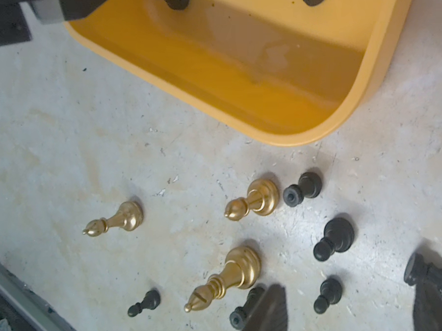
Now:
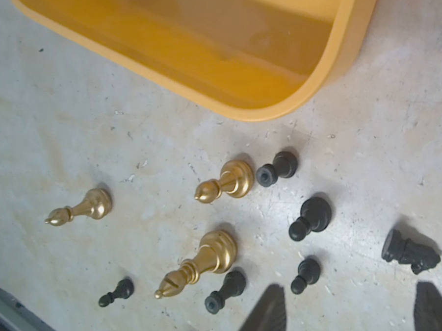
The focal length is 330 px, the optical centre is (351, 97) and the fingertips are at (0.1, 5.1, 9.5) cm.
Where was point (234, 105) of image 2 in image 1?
[264, 129]
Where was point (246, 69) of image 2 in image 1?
[275, 93]
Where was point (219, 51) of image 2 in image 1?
[249, 75]
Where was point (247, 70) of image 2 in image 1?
[276, 95]
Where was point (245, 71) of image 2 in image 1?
[274, 95]
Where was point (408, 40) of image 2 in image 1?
[432, 68]
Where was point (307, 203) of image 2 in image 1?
[331, 223]
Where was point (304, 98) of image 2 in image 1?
[334, 126]
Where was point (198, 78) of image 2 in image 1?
[231, 102]
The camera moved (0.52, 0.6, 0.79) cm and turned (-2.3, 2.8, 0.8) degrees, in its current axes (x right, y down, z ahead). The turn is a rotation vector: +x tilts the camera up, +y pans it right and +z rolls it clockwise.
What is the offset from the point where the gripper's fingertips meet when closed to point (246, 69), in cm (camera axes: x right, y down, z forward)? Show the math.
Match in image 1: (275, 93)
Lens distortion: small
With the camera's turn undone = (275, 93) rotated by (2.3, -2.8, -0.8) degrees = (258, 81)
Parallax in x = 258 - 246 = 12 px
Pixels from centre = 258 - 351 = -93 px
Depth = (focal length * move right - pixels from centre * move ahead) / parallax = (330 * 0.52 - (-93) * 0.79) / 12 = (171.6 - (-73.47)) / 12 = 245.07 / 12 = 20.4 cm
Right of the camera = (x - centre x) * depth / focal length = (246 - 351) * 20.4 / 330 = -6.5 cm
Down from the camera = (y - centre y) * depth / focal length = (69 - 97) * 20.4 / 330 = -1.7 cm
From the fingertips = (right, down, depth) - fingertips = (-6.5, -1.7, 20.4) - (0.1, 5.1, 9.5) = (-6.6, -6.8, 10.9) cm
Between the fingers? no
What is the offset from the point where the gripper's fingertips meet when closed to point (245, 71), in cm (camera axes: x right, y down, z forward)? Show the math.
Match in image 1: (274, 95)
Lens distortion: small
With the camera's turn undone = (274, 95) rotated by (2.3, -2.8, -0.8) degrees = (257, 83)
Parallax in x = 257 - 245 = 12 px
Pixels from centre = 257 - 351 = -94 px
Depth = (focal length * move right - pixels from centre * move ahead) / parallax = (330 * 0.52 - (-94) * 0.79) / 12 = (171.6 - (-74.26)) / 12 = 245.86 / 12 = 20.5 cm
Right of the camera = (x - centre x) * depth / focal length = (245 - 351) * 20.5 / 330 = -6.6 cm
Down from the camera = (y - centre y) * depth / focal length = (71 - 97) * 20.5 / 330 = -1.6 cm
From the fingertips = (right, down, depth) - fingertips = (-6.6, -1.6, 20.5) - (0.1, 5.1, 9.5) = (-6.7, -6.7, 11.0) cm
Between the fingers? no
